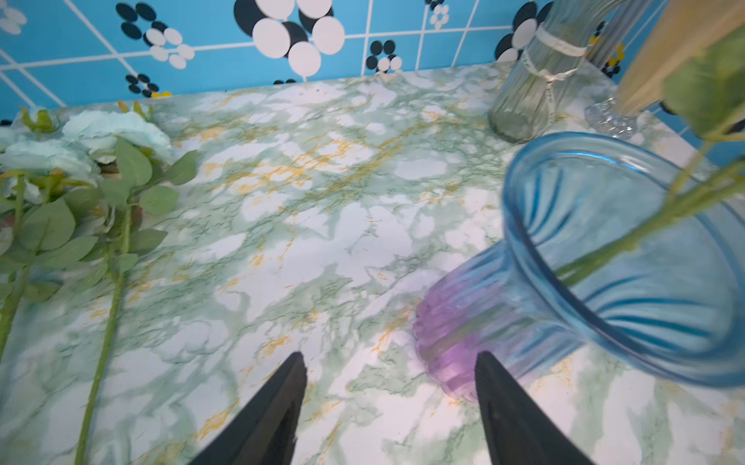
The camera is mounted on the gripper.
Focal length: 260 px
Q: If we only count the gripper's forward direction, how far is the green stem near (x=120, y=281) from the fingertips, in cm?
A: 15.2
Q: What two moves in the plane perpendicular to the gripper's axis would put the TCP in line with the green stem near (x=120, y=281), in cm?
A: 27.6 to the left, 9.0 down
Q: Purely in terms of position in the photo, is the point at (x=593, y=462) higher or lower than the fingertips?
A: lower
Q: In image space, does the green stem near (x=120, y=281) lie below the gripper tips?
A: no
